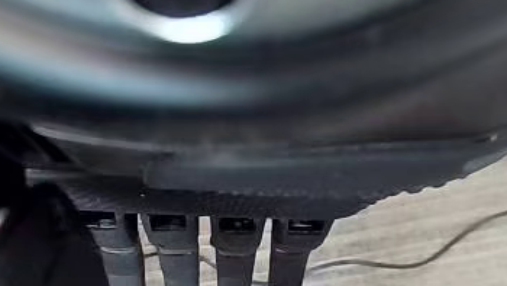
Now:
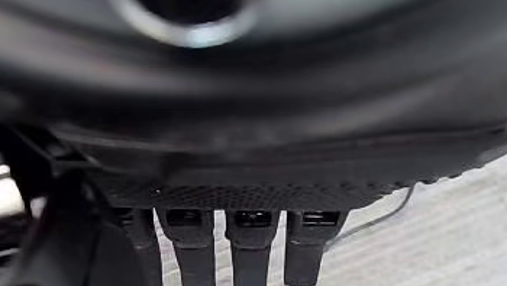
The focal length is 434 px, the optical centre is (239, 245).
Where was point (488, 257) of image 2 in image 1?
out of view
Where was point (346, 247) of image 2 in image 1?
[498, 230]
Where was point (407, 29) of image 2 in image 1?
on the gripper
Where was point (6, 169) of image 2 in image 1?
moved
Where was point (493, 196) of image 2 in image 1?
out of view
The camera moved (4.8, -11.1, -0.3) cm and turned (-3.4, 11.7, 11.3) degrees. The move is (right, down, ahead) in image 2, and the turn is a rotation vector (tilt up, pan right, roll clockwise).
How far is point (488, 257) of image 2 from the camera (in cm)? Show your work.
Same point in image 1: out of view, so can't triangulate
Estimated depth ≈ 60.5 cm
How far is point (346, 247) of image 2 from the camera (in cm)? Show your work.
Same point in image 1: (498, 230)
Lens distortion: small
Without the rotation = (498, 230) rotated by (3.4, -11.7, -11.3) degrees = (382, 169)
Parallax in y = 169 - 247 = -78 px
Pixels from centre = 169 - 245 = -76 px
Depth = (focal length · move down - pixels from centre · move ahead) / parallax = (434 · (-11.1) - (-76) · (-0.3)) / (-78) = (-4817.4 - 22.8) / (-78) = -4840.2 / (-78) = 62.1 cm
